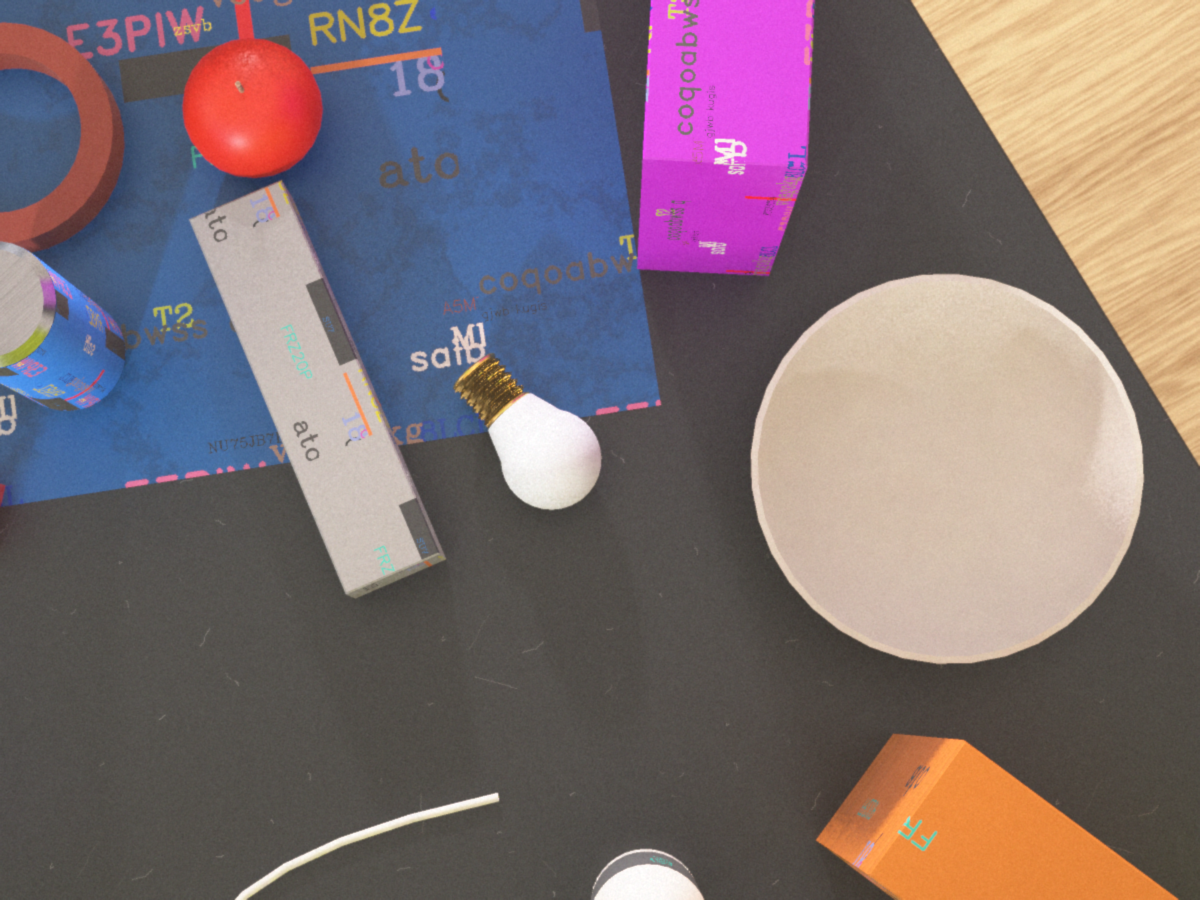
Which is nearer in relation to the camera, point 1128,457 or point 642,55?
point 1128,457

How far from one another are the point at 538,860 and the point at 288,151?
34.2cm

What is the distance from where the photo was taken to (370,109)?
101.8cm

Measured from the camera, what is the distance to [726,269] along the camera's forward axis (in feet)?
3.272

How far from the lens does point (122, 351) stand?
99.4 centimetres

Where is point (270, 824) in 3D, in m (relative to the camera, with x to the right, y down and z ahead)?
(-0.151, 0.171, 0.979)

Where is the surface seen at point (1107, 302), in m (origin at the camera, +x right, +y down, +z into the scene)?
(0.462, -0.134, 1.952)

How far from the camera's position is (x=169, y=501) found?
0.997 metres

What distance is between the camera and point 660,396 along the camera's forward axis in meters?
1.001

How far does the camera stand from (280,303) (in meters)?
0.971

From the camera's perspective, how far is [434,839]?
0.978 meters

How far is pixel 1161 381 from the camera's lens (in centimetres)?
194.3

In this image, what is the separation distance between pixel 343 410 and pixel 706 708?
21.5 centimetres

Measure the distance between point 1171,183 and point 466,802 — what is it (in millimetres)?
1218

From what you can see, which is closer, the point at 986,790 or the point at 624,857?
the point at 986,790

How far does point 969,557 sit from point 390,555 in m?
0.265

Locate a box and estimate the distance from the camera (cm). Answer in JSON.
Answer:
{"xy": [317, 390], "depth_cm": 96.6}

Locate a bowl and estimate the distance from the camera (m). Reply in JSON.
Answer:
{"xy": [947, 468], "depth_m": 0.992}
